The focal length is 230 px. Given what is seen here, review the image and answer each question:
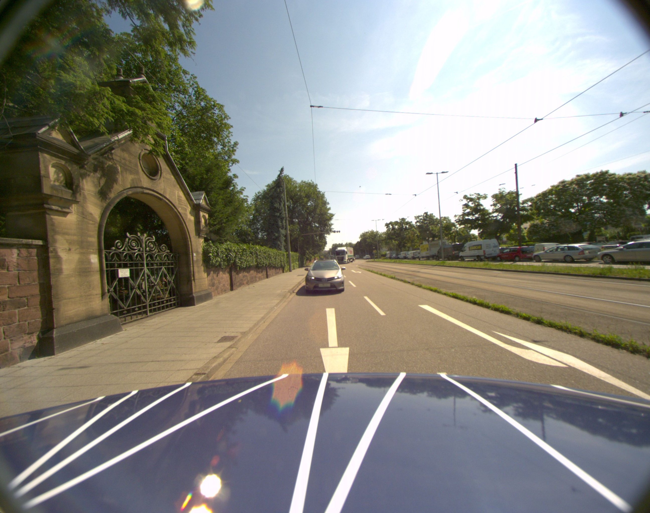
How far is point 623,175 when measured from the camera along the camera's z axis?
38.4 meters

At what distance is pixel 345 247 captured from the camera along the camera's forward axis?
177ft

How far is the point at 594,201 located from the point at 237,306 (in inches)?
2246

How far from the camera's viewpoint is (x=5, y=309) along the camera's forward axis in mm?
3383

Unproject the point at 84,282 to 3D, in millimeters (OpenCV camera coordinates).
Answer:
(-5102, 495, 4808)

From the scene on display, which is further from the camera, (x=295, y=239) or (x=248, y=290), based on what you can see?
(x=295, y=239)

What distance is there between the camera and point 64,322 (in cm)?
410

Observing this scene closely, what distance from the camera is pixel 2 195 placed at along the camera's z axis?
10.9 feet

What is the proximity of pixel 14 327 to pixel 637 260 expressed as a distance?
26.4 meters

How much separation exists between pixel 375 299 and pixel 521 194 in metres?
33.5

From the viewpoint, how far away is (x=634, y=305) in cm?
585

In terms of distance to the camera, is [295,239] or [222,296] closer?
[222,296]

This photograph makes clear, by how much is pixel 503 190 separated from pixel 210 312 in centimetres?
3736

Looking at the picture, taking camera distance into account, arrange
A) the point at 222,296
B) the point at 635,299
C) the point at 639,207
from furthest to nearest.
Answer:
the point at 639,207, the point at 222,296, the point at 635,299

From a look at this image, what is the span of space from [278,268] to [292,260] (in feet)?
26.7

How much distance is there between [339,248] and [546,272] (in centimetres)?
4365

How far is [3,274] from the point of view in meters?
3.37

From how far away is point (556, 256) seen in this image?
19.4 m

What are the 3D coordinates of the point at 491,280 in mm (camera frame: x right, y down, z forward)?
(8531, 1114, 11803)

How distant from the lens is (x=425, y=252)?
145ft

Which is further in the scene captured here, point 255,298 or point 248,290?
point 248,290

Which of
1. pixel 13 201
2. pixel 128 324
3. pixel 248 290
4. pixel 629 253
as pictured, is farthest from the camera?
pixel 629 253

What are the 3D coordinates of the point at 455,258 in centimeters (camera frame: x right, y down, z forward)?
(1993, -4, 3531)
